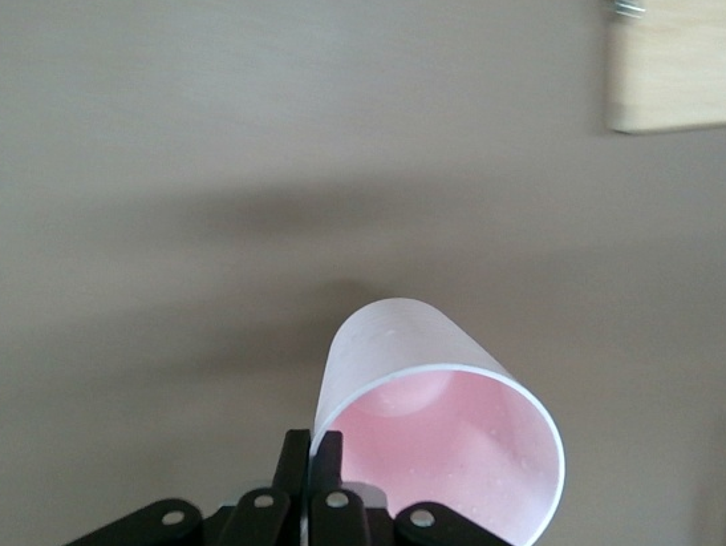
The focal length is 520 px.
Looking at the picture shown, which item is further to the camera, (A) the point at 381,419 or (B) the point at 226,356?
(B) the point at 226,356

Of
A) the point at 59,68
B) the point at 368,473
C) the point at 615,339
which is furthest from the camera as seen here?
the point at 615,339

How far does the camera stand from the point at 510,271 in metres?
0.32

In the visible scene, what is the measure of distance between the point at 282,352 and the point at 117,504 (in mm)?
145

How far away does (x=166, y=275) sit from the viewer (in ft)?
0.94

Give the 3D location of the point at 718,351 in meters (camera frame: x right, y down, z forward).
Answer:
(0.245, 0.054, 0.361)

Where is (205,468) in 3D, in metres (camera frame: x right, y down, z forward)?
(-0.100, 0.124, 0.322)

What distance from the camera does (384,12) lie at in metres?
0.27

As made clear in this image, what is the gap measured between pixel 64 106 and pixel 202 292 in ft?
0.39

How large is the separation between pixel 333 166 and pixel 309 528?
0.21m

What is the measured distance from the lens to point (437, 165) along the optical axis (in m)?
0.29

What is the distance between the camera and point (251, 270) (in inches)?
11.55

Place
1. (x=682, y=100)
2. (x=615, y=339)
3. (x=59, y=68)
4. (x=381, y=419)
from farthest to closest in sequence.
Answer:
1. (x=615, y=339)
2. (x=682, y=100)
3. (x=59, y=68)
4. (x=381, y=419)

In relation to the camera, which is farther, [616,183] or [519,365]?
[519,365]

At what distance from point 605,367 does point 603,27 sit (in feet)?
0.69

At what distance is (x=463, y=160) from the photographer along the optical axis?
0.30m

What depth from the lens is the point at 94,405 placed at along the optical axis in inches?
11.80

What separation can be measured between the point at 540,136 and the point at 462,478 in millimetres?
204

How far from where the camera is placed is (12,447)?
0.30 metres

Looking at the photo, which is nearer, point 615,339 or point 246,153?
point 246,153

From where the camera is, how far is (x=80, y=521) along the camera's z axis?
0.32 metres

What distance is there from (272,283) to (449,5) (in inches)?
7.07

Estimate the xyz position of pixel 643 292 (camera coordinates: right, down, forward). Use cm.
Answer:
(18.2, 1.3, 33.9)
